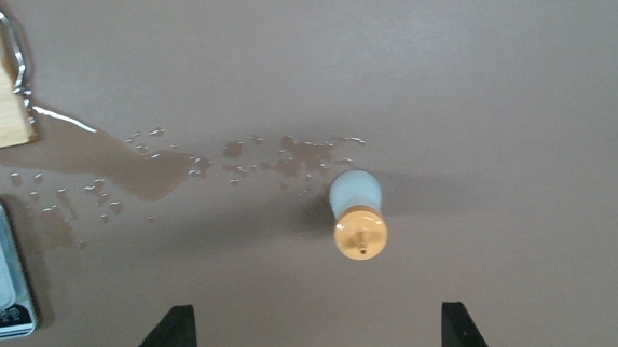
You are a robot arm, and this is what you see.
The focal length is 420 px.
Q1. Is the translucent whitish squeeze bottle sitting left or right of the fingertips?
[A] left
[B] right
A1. [B]

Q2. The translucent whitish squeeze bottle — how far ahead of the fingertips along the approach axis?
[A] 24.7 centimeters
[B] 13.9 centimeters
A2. [A]

